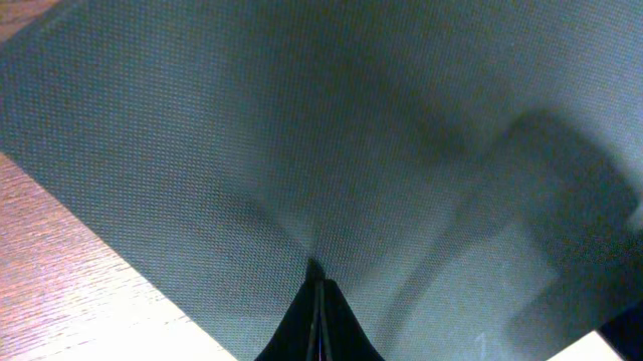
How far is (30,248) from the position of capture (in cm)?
16.0

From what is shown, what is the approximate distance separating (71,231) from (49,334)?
0.07 metres

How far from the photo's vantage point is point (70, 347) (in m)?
0.18

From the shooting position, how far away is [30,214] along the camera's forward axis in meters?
0.15

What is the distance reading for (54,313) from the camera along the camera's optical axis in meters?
0.17

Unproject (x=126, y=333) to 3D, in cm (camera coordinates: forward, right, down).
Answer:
(18.3, -11.1, 8.7)

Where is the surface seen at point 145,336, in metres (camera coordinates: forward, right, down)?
(0.186, -0.102, 0.089)

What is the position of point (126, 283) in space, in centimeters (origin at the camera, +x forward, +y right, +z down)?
(17.4, -10.5, 5.5)

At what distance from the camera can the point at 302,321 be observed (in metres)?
0.07

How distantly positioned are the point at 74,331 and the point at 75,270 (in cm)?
3.9

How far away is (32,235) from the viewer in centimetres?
15.8

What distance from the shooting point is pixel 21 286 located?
6.49 inches

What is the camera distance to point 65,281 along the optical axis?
168 millimetres

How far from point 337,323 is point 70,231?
0.16m

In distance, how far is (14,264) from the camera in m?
0.16
